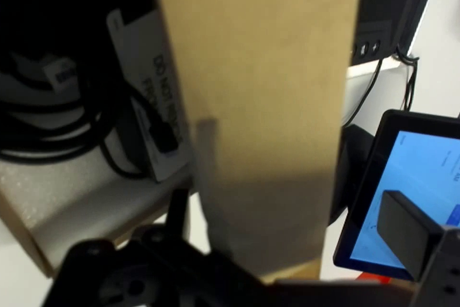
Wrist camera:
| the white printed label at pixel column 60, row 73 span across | 1.5 cm. |
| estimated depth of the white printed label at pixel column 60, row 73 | 18.4 cm. |
